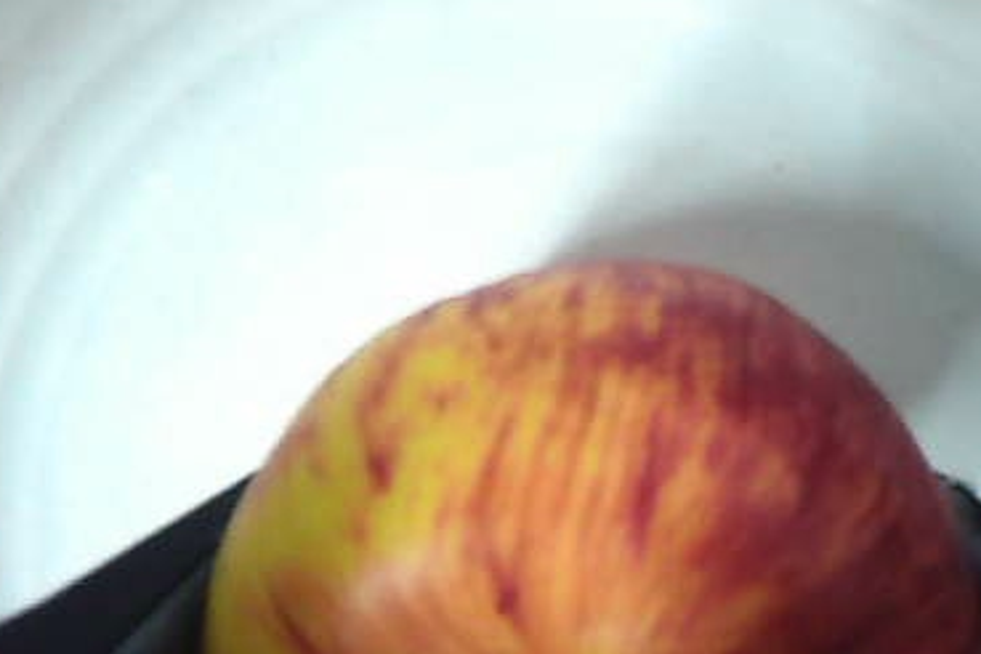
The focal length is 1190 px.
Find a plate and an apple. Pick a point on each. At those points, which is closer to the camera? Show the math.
Plate: at (434, 9), depth ≈ 14.4 cm
Apple: at (602, 541), depth ≈ 8.4 cm
Compare the depths: 8.4 < 14.4
Closer to the camera: apple
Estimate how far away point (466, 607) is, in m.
0.08
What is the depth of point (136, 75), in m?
0.14
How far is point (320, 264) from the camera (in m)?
0.15
